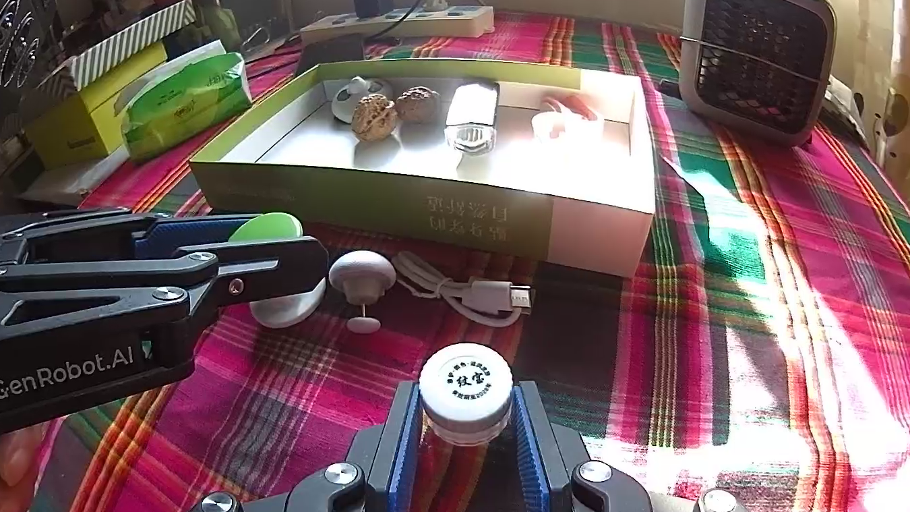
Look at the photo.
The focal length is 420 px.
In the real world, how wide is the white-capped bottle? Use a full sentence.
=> In reality, the white-capped bottle is 0.026 metres wide.
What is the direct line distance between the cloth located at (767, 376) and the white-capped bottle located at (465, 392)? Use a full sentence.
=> The straight-line distance between the cloth and the white-capped bottle is 0.118 metres.
